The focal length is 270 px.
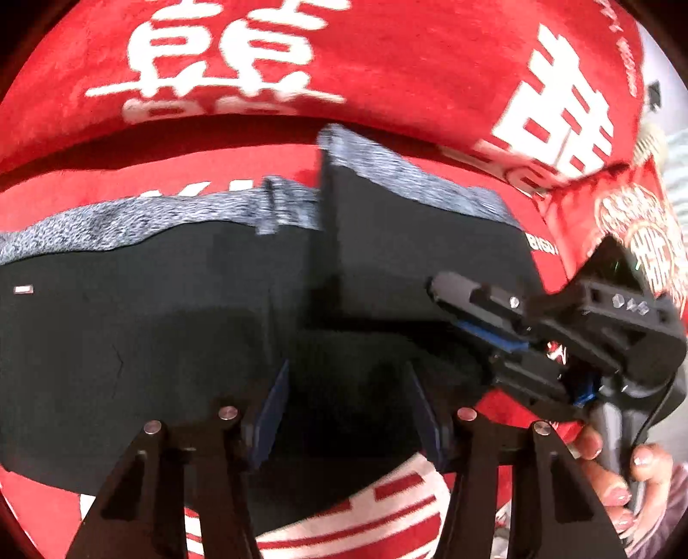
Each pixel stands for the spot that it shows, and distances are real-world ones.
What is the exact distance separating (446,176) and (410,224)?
18.1 cm

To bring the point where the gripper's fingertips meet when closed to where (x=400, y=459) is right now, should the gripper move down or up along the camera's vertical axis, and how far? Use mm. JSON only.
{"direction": "down", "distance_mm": 66}

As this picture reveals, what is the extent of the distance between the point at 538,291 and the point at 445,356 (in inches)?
4.77

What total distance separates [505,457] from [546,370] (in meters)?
0.098

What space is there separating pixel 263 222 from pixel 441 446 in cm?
15.6

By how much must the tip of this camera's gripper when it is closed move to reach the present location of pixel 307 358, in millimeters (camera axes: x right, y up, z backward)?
(-21, -1, -10)

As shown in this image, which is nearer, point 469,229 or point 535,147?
point 469,229

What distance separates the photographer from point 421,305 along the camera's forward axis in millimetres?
143

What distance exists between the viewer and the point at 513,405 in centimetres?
22.4

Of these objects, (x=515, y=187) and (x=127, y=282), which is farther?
(x=515, y=187)

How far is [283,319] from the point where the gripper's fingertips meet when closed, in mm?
43

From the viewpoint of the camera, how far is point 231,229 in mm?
152

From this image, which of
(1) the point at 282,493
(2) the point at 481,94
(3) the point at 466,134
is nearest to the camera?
(1) the point at 282,493

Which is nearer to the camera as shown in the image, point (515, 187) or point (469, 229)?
point (469, 229)

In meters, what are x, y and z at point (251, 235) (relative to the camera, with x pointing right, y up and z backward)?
(-0.059, 0.036, -0.157)

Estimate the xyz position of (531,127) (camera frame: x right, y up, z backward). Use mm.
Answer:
(243, 215, -230)

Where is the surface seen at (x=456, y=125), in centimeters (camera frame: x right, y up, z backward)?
(11.7, 17.8, -22.3)

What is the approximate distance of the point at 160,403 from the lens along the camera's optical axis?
112 millimetres

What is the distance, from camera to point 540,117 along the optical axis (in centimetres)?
21.5

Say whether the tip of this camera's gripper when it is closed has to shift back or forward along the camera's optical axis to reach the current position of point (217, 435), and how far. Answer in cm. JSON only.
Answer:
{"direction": "back", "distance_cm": 6.5}

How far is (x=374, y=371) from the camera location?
0.478 feet

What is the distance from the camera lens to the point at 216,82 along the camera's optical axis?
5.05 inches

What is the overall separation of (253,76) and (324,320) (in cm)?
18.3

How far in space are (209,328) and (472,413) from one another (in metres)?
0.131

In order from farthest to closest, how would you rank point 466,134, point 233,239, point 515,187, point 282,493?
point 515,187, point 466,134, point 233,239, point 282,493

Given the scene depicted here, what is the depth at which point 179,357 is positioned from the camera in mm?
121

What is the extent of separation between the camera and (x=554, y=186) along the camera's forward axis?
368 mm
